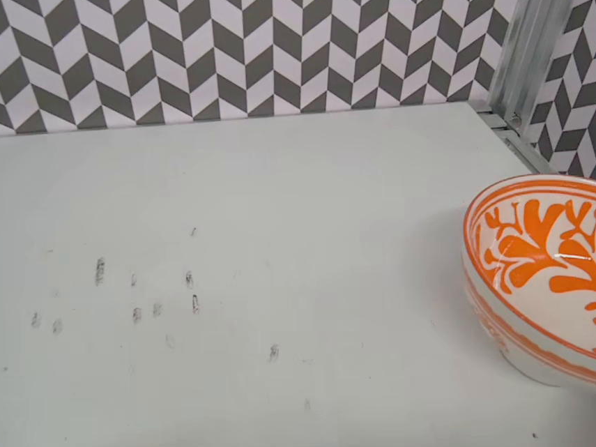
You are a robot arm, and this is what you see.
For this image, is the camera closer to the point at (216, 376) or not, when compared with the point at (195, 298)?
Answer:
Yes.
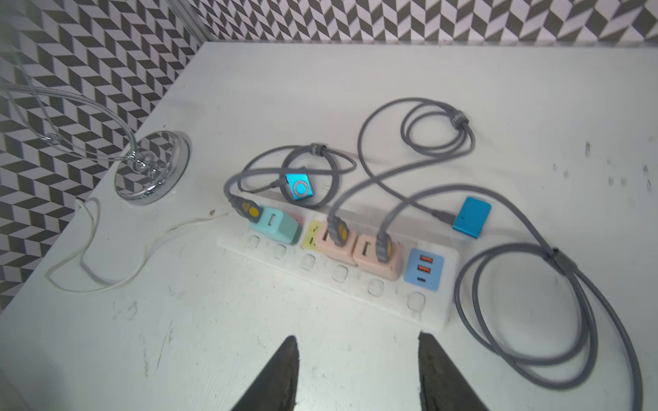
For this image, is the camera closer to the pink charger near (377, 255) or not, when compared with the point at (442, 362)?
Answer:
No.
